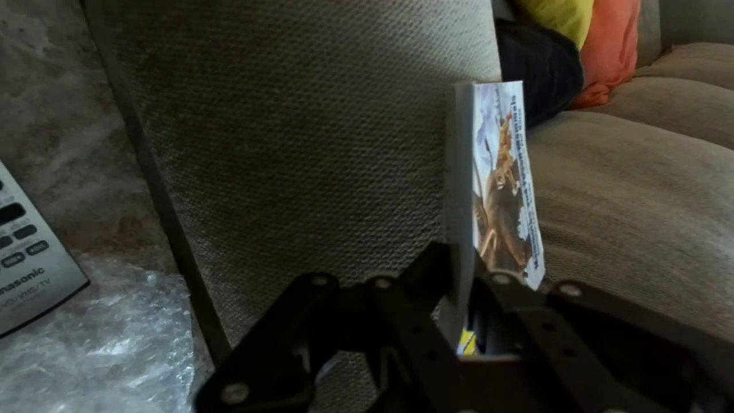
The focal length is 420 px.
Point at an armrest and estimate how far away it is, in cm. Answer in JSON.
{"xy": [304, 143], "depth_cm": 19.3}
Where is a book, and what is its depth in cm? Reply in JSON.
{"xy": [504, 195], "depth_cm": 19.1}
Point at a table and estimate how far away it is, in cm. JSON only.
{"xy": [52, 109], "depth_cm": 22.6}
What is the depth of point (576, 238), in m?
0.391
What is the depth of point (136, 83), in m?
0.216
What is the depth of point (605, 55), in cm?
89.9
